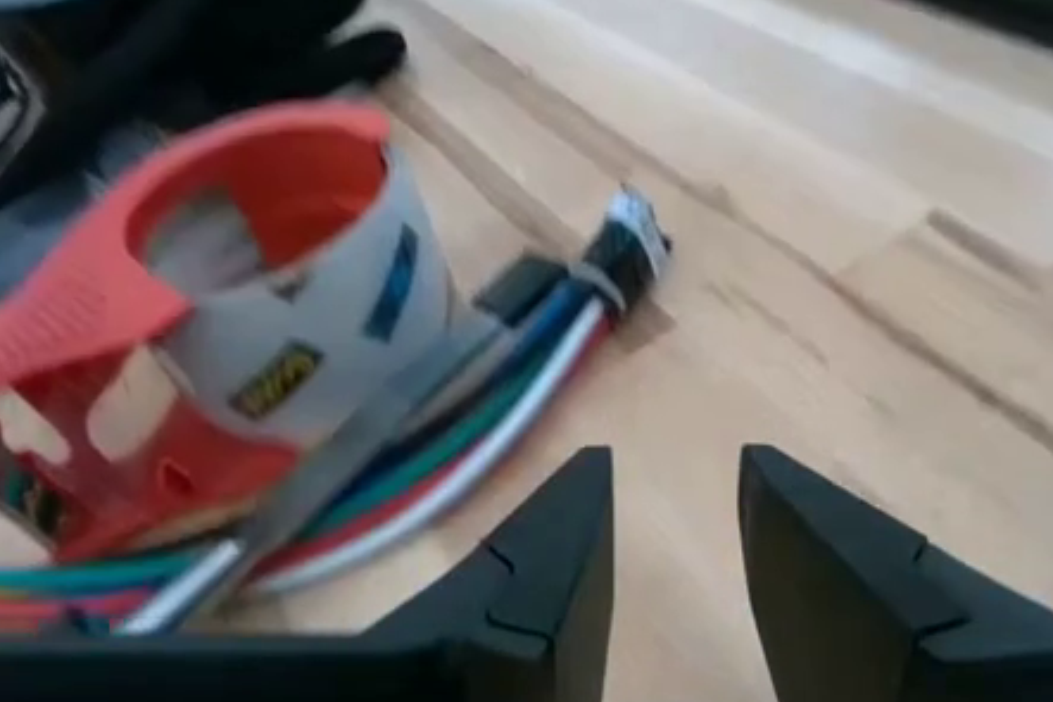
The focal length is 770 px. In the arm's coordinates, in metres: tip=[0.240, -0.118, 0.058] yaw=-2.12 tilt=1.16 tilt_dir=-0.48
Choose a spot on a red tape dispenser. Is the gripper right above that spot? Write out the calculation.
Red tape dispenser: at (236, 298)
Where the gripper would land: (709, 678)
Offset right in the picture ~ -0.098 m
Offset up in the picture ~ 0.070 m
Picture right, in the arm's axes = (cos(yaw), sin(yaw)) = (cos(-2.12), sin(-2.12)) = (-0.522, -0.853)
Picture up, in the arm's axes = (-sin(yaw), cos(yaw)) = (0.853, -0.522)
Move = offset right * picture right + offset up * picture up = -0.098 * (-0.522, -0.853) + 0.070 * (0.853, -0.522) = (0.111, 0.047) m
New position = tip + move = (0.240, -0.118) + (0.111, 0.047) = (0.351, -0.071) m
Length of the move = sqrt(0.111**2 + 0.047**2) = 0.121 m
Lined up (within 0.02 m)? 0.121 >= 0.02, so no
